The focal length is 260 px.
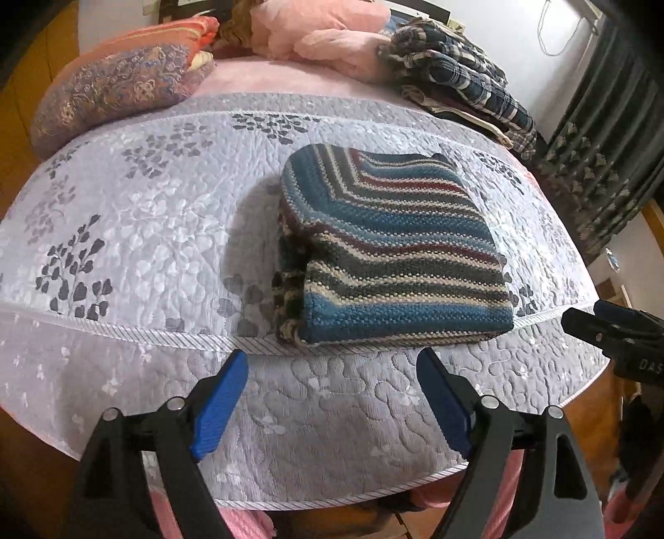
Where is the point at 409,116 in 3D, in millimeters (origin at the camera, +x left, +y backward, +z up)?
(-206, -545, 435)

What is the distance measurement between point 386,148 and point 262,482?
52.6 centimetres

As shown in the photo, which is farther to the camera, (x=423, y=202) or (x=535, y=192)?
(x=535, y=192)

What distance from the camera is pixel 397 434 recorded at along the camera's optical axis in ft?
0.65

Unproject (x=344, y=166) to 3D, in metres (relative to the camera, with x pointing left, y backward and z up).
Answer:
(-0.014, -0.269, 0.131)

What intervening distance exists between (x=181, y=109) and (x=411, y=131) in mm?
552

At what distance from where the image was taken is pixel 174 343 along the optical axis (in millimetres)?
205

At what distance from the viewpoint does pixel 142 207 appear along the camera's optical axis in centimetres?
27.2

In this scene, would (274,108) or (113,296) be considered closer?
(113,296)

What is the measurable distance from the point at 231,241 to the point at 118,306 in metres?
0.15

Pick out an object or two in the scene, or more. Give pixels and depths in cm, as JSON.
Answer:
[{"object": "folded striped sweater", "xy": [394, 248], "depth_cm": 22.2}, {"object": "grey quilt", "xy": [146, 215], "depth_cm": 26.5}]

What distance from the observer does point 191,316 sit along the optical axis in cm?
22.2

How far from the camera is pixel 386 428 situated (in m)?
0.20

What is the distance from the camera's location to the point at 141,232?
25.2 cm

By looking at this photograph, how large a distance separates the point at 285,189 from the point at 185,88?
1.924 ft

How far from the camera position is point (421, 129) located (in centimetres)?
51.5

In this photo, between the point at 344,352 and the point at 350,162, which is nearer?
the point at 344,352

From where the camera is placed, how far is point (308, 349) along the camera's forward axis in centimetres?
22.9
